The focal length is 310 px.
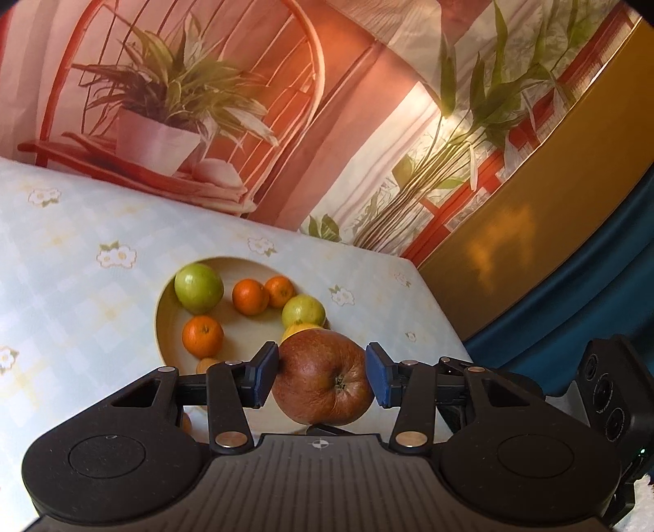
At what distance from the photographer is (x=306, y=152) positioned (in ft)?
1.59

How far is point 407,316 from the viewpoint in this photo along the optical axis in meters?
0.51

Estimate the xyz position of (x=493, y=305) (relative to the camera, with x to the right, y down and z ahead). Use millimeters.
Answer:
(529, 90, 824)

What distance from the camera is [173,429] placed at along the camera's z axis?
5.9 centimetres

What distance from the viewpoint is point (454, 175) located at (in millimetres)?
601

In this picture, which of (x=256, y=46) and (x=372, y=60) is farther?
(x=372, y=60)

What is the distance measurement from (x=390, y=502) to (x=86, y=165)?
21.70 inches

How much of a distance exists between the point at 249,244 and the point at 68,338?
0.27 m

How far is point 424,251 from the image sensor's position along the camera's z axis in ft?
2.58

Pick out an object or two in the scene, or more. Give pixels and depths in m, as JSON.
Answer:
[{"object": "pale flowered cloth", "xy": [73, 253], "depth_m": 0.234}, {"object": "beige plate", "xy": [163, 327], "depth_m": 0.233}, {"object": "green apple", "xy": [199, 285], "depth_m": 0.259}, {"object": "brown-red apple", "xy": [323, 378], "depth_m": 0.146}]

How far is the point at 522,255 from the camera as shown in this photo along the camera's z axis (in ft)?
2.36

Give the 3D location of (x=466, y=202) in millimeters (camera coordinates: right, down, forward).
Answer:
(362, -180, 679)

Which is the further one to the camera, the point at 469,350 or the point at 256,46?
the point at 469,350

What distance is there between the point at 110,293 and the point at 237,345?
13.5 centimetres

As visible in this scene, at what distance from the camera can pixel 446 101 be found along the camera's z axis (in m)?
0.45

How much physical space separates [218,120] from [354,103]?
8.34 inches

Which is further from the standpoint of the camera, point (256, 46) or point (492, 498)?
point (256, 46)

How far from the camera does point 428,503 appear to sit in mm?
41
